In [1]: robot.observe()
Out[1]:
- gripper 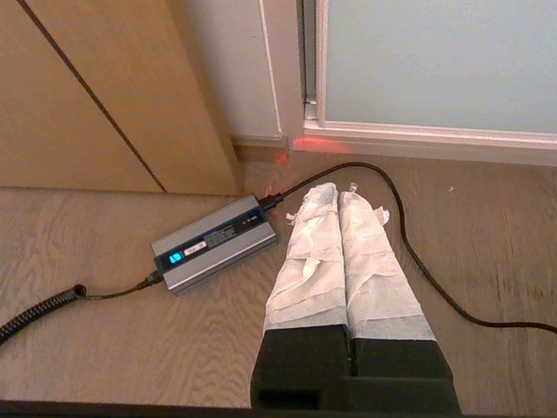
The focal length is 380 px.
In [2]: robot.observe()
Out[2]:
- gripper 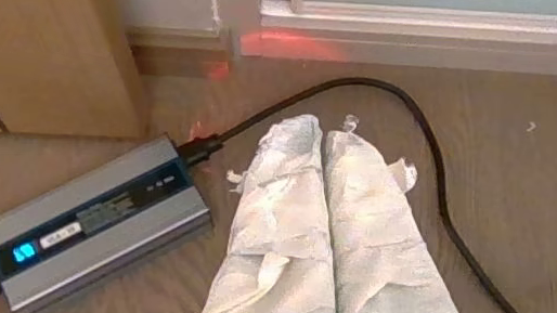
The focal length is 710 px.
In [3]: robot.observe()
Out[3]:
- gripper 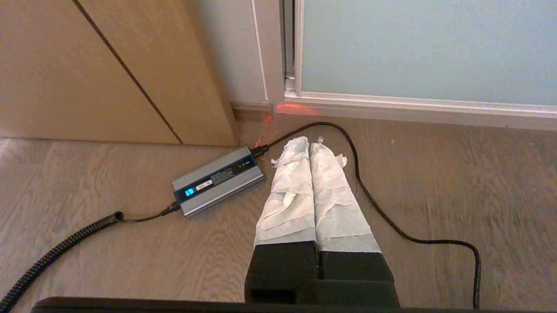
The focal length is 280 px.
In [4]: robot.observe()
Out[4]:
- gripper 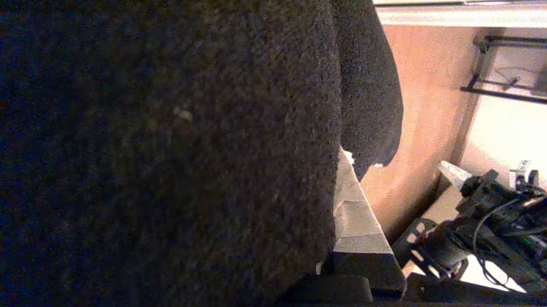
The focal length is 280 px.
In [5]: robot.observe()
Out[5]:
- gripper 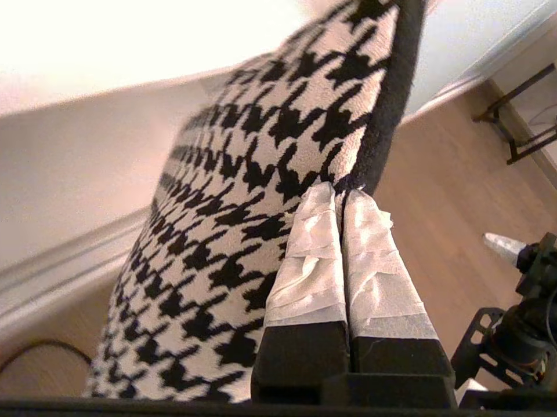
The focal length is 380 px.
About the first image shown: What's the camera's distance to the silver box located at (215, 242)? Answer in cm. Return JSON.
{"value_cm": 75.1}

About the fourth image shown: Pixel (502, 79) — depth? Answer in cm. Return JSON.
{"value_cm": 178.3}

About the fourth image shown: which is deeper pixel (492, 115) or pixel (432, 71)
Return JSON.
{"value": "pixel (492, 115)"}

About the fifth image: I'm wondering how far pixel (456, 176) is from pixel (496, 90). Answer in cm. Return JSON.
{"value_cm": 74.5}

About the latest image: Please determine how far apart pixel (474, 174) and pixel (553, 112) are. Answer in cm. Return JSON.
{"value_cm": 61.0}

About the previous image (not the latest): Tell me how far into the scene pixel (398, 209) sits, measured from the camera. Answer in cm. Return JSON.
{"value_cm": 153.7}

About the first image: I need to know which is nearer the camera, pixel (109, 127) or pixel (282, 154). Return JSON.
{"value": "pixel (109, 127)"}

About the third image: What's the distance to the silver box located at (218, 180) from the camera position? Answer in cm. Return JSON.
{"value_cm": 74.7}

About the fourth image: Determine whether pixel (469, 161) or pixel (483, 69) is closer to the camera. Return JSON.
{"value": "pixel (483, 69)"}

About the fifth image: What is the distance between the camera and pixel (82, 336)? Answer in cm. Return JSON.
{"value_cm": 81.6}

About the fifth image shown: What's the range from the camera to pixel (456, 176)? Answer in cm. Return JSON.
{"value_cm": 168.7}

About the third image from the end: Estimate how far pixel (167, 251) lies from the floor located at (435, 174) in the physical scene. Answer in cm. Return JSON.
{"value_cm": 75.4}

